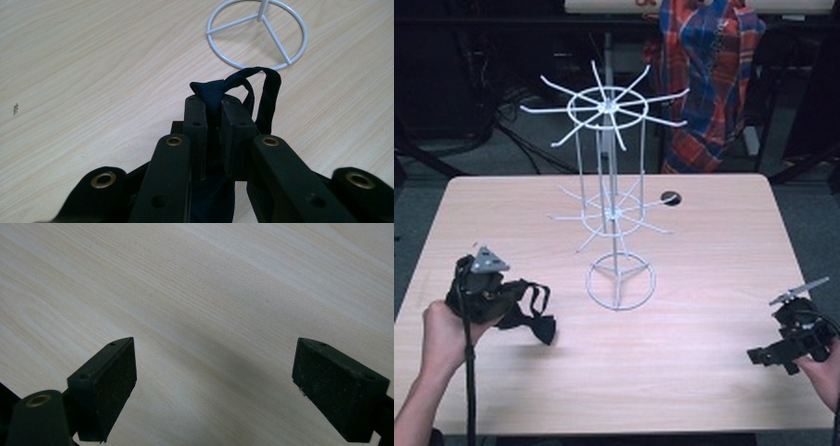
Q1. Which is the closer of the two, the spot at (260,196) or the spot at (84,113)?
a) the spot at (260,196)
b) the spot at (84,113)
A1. a)

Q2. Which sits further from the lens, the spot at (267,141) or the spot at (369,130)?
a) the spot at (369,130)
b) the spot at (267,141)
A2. a)

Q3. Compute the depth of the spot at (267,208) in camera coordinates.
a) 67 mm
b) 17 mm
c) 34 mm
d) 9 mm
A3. a)

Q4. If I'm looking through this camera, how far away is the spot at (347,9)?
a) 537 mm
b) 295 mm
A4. b)

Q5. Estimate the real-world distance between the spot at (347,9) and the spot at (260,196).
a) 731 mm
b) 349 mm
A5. b)

